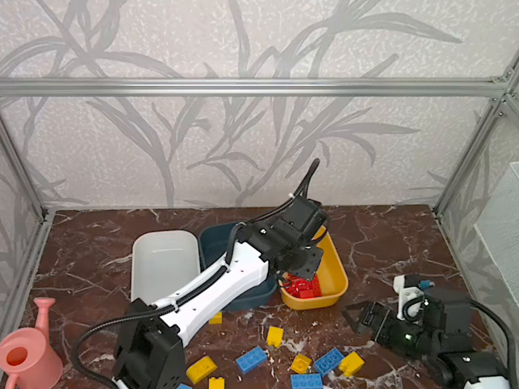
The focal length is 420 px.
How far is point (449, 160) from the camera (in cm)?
115.1
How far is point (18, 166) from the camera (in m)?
1.11
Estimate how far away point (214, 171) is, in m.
1.17
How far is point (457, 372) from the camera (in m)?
0.58
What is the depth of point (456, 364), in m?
0.59
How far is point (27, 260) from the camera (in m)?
1.18
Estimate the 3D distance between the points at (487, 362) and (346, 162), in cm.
69.0
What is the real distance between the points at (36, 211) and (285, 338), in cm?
80.2
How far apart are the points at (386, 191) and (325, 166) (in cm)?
22.0
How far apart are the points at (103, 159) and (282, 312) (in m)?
0.62
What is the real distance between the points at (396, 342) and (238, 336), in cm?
36.6
